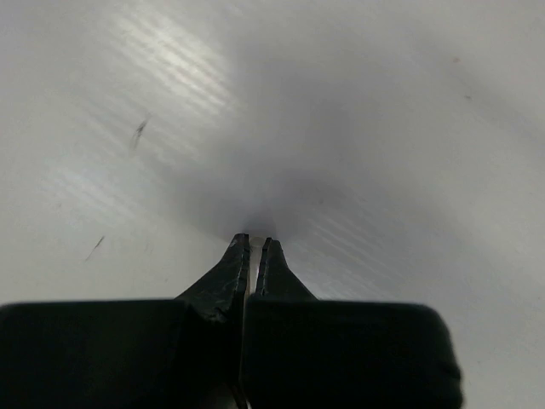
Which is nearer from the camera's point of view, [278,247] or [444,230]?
[278,247]

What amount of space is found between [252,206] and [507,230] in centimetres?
12.0

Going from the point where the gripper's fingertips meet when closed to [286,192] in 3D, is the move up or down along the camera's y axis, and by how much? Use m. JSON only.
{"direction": "up", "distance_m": 0.023}

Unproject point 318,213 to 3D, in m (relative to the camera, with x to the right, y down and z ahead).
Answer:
(0.020, 0.003, 0.147)

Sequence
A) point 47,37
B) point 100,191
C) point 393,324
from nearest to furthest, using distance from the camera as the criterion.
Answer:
point 393,324 < point 47,37 < point 100,191

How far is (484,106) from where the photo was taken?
134mm

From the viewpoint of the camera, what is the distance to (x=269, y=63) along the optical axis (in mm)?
125

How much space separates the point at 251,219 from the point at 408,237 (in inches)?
2.85

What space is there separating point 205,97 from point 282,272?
0.240 ft

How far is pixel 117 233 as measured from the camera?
0.146 meters

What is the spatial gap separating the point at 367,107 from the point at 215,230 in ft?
0.267

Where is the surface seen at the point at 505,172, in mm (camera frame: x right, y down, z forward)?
(102, -15, 145)

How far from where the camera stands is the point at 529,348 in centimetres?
18.0

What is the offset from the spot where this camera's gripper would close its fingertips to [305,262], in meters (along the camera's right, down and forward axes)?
(0.021, 0.009, 0.006)

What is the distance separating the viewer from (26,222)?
142 millimetres

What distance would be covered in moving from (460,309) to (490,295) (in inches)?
0.65

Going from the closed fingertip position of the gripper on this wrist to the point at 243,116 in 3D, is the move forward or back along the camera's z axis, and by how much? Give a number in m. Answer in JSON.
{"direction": "back", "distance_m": 0.018}

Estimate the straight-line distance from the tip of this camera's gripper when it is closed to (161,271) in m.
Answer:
0.047

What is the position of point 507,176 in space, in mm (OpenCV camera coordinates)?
(103, -14, 145)

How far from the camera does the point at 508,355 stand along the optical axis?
0.181 meters

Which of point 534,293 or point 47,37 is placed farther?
point 534,293

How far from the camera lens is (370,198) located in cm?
14.6

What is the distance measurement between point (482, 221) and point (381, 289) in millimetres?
56

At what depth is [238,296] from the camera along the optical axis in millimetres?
83

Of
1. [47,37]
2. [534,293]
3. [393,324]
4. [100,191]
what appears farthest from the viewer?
[534,293]

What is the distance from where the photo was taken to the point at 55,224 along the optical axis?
0.143 m
